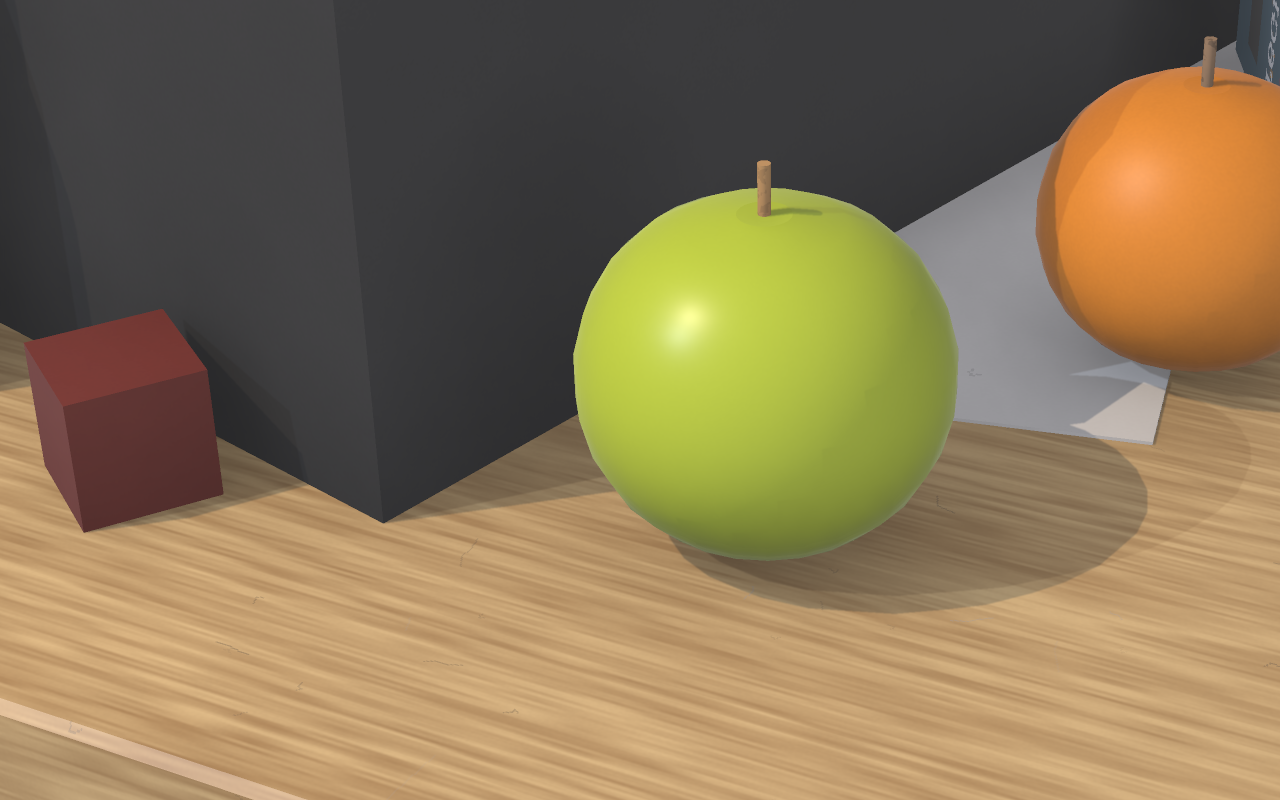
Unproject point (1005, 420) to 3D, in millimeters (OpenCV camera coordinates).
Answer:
(75, 4, 536)

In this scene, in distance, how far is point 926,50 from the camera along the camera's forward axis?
0.60 metres

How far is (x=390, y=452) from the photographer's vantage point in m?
0.51

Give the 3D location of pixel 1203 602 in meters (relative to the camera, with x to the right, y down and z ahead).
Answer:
(0.104, 0.037, 0.479)

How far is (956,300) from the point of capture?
58.1cm

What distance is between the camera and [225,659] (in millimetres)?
473

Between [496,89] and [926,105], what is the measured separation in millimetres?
145

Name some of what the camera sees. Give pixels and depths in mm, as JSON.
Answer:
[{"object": "cube", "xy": [124, 419], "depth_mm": 503}]

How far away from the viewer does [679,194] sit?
1.790 ft

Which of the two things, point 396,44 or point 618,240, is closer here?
point 396,44

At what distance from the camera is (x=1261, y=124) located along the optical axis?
519mm

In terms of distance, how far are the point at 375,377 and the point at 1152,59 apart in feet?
0.89

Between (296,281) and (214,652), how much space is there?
7.4cm

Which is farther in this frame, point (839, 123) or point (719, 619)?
point (839, 123)

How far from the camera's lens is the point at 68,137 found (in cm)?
53.5

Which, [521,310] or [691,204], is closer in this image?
[691,204]

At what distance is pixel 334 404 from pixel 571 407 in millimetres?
58

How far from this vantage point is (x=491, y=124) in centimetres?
49.6
